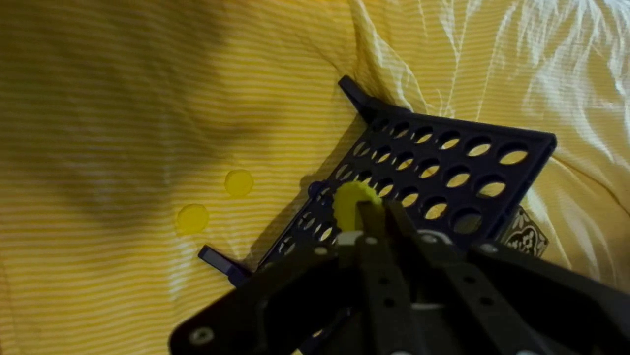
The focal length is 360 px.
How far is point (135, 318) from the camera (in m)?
0.37
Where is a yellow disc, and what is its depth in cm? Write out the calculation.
Pixel: (239, 180)
Endpoints: (225, 183), (253, 183)
Size in the image = 253 - 225 = 28 px
Actual size: about 3.2 cm
Depth = focal length * actual size / size in the image = 360 * 3.2 / 28 = 41.1 cm
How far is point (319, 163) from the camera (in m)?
0.45
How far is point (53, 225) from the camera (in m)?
0.32
